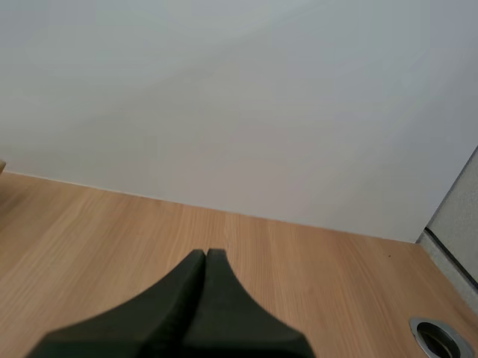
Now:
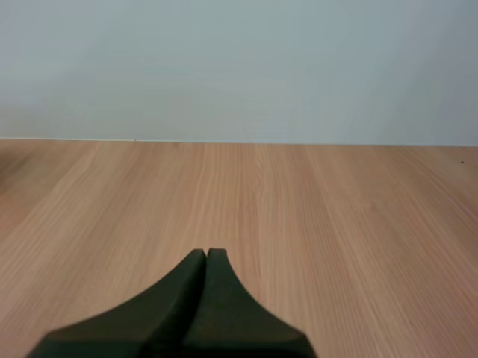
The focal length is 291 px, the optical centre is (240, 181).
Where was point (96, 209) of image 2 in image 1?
[82, 260]
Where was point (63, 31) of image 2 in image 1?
[82, 99]
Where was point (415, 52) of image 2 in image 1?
[362, 166]
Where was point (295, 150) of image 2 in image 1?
[259, 223]
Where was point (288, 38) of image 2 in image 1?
[266, 139]
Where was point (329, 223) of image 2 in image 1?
[273, 300]
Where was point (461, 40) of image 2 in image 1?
[396, 165]
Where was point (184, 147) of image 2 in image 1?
[166, 206]
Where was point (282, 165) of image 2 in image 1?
[245, 238]
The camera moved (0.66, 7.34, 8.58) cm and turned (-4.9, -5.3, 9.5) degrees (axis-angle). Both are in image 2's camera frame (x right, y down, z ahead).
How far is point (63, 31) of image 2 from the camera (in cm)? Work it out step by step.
In image 1: (82, 99)
Lens distortion: small
With the camera's turn undone = (82, 99) rotated by (4.9, 5.3, -9.5) degrees = (99, 101)
Disparity in y = 101 - 31 = 70 px
Pixels from centre = 101 - 181 = -80 px
Depth = (focal length * move down - pixels from centre * move ahead) / disparity = (291 * 7.34 - (-80) * 8.58) / 70 = (2135.94 - (-686.4)) / 70 = 2822.34 / 70 = 40.3 cm
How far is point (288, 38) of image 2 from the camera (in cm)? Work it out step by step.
In image 1: (266, 139)
Lens distortion: small
With the camera's turn undone = (266, 139) rotated by (4.9, 5.3, -9.5) degrees = (284, 107)
Disparity in y = 107 - 38 = 69 px
Pixels from centre = 107 - 181 = -74 px
Depth = (focal length * move down - pixels from centre * move ahead) / disparity = (291 * 7.34 - (-74) * 8.58) / 69 = (2135.94 - (-634.92)) / 69 = 2770.86 / 69 = 40.2 cm
